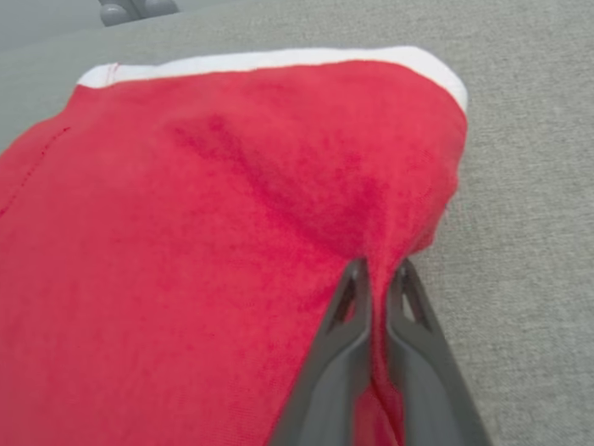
Relative to the camera, point (x=152, y=47) sits at a depth of 28 cm.
Relative to the camera, point (x=588, y=358) sits at a depth of 12 cm.
Relative to the camera, point (x=172, y=35) sits at a depth of 28 cm.
Relative to the camera, point (x=512, y=137) sits at a depth of 17 cm.
Relative to the camera, point (x=550, y=189) sits at a depth of 15 cm.
Relative to the camera, point (x=443, y=418) sits at a depth of 6 cm.
